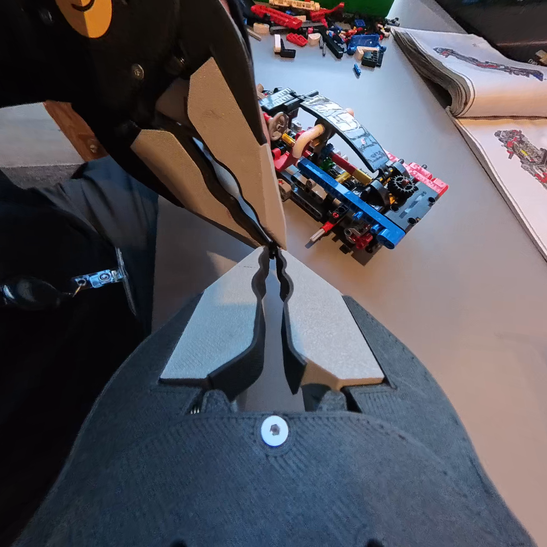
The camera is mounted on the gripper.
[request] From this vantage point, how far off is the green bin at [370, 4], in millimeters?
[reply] Approx. 435 mm.
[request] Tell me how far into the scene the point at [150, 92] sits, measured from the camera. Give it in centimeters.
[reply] Approx. 11.4 cm.
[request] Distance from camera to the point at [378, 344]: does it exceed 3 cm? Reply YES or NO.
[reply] YES.
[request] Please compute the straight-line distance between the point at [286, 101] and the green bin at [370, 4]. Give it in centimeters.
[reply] Approx. 46.2 cm.
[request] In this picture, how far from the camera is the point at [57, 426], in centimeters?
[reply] Approx. 15.3 cm.
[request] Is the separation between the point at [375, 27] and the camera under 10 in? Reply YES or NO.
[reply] NO.
